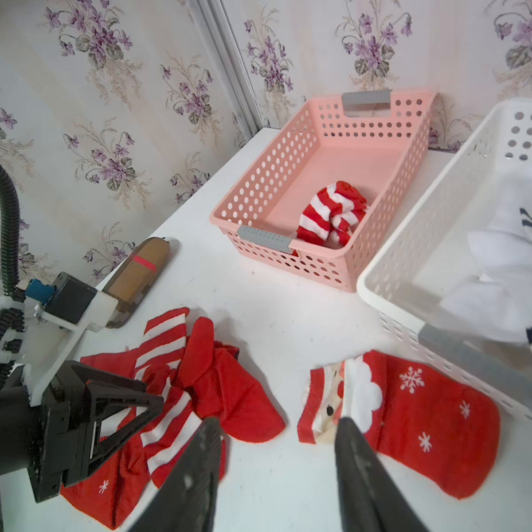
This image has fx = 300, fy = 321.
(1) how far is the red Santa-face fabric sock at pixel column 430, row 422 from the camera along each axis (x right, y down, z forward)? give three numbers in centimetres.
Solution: (13.0, 12.1, 24.5)
